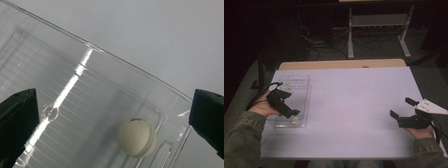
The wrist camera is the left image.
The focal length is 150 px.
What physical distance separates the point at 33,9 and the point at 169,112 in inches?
9.85

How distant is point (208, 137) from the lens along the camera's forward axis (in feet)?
0.271

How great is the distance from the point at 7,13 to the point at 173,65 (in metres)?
0.265

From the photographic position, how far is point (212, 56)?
0.213 metres

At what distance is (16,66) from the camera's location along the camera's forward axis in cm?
21.1

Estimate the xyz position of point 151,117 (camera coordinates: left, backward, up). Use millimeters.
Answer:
(-49, -195, -41)

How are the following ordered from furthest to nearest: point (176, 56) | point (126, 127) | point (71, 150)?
point (176, 56)
point (71, 150)
point (126, 127)

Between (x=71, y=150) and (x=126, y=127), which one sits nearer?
(x=126, y=127)

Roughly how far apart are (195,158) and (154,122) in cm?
6.0

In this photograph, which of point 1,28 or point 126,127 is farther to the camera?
point 1,28

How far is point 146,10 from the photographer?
0.229 metres

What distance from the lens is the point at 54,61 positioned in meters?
0.212

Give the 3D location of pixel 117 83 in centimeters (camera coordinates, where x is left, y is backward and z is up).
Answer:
(-0.6, -20.5, 0.1)

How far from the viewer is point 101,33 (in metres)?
0.222

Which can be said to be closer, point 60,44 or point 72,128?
point 72,128

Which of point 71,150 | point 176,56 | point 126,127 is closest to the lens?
point 126,127

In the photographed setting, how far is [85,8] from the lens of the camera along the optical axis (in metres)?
0.232

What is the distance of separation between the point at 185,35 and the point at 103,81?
0.426 ft

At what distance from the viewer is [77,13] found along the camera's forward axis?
0.230m

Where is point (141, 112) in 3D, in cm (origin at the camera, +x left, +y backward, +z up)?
(-3.6, -19.6, -3.6)

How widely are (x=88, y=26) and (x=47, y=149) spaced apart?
0.177m

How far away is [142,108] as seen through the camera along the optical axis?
197mm

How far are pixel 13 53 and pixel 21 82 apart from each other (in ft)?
0.159
